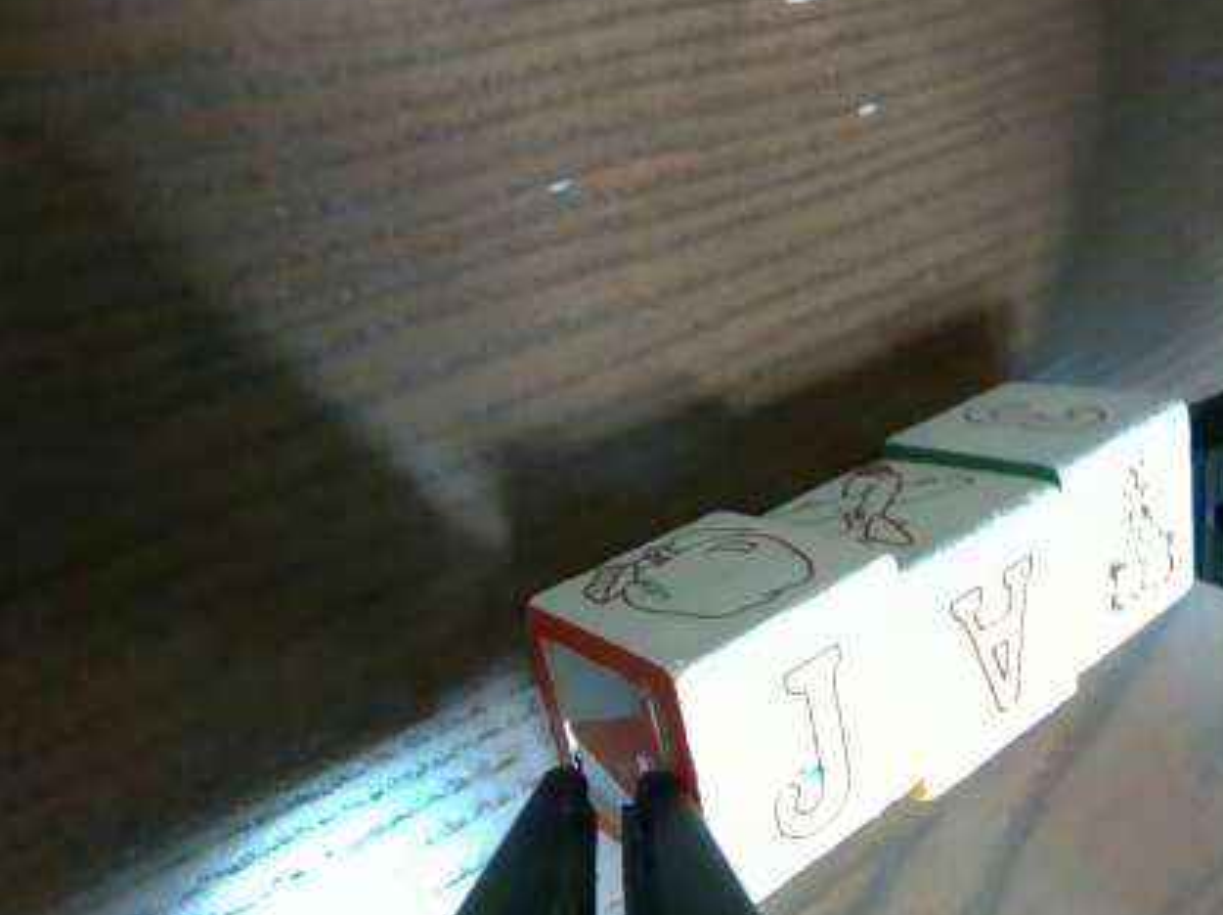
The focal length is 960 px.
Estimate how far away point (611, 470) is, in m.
0.115
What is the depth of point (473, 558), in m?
0.106
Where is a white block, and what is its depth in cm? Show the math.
Position in the image: (972, 529)
Edge pixels: (893, 464), (1032, 726)
Apparent size = sqrt((1032 - 893)^2 + (726 - 464)^2) = 297 px
Real size ≈ 3.7 cm
Depth = focal length * real size / apparent size = 960 * 3.7 / 297 = 12.0 cm
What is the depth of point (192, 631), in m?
0.091
